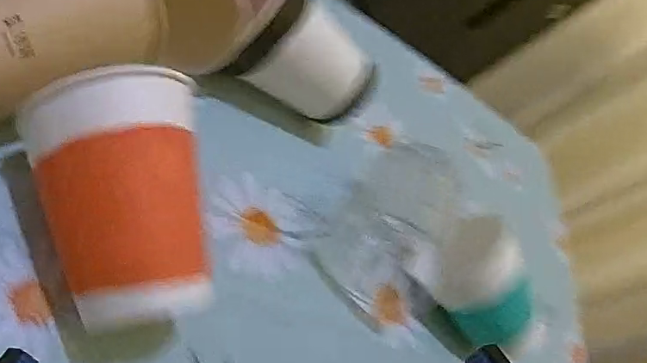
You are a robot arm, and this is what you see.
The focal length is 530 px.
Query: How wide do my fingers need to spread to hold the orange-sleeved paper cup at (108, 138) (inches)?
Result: 2.4
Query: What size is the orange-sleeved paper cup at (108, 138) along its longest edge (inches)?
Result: 3.7
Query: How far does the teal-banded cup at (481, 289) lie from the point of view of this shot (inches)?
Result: 12.3
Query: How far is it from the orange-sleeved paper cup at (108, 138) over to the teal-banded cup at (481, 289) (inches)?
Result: 9.6
